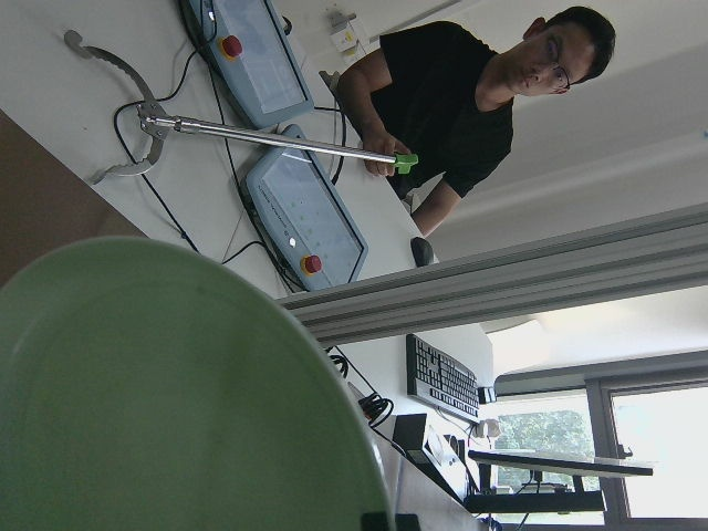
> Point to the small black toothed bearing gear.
not visible
